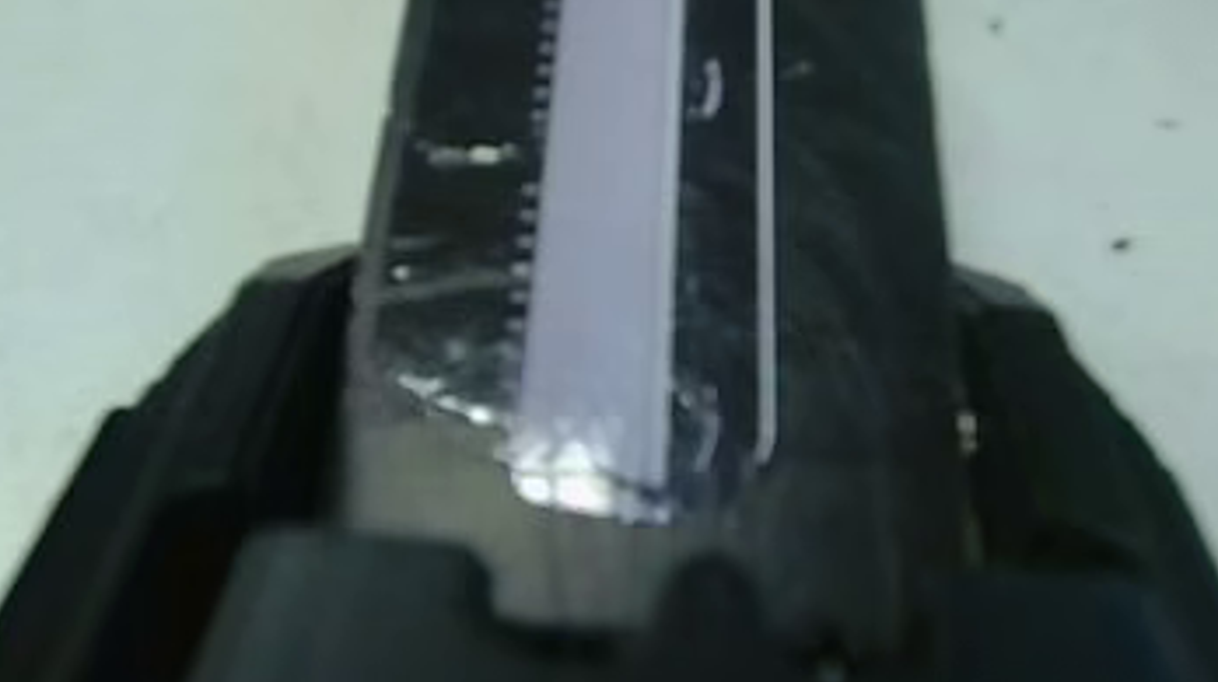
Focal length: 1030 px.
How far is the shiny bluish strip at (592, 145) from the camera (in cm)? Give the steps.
Real size: about 1.4 cm
Edges: (542, 144), (679, 149)
Size in pixels = sqrt((679 - 542)^2 + (149 - 144)^2) = 137 px
Distance from the camera = focal length * real size / size in pixels = 1030 * 1.4 / 137 = 10.5 cm
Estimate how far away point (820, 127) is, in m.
0.10
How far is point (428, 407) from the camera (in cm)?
9.1
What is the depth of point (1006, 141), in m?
0.17
